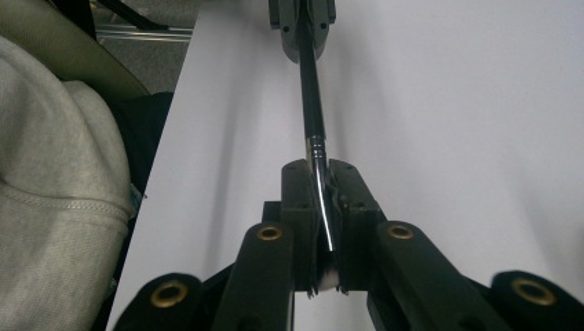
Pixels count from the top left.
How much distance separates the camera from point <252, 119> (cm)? roughly 24.3 centimetres
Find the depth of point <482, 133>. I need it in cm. roughly 24.6 centimetres
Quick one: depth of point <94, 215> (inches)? roughly 9.1 inches
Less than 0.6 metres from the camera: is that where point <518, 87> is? yes
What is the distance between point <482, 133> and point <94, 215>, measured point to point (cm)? roughly 31.8 centimetres
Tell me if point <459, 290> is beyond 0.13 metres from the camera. no
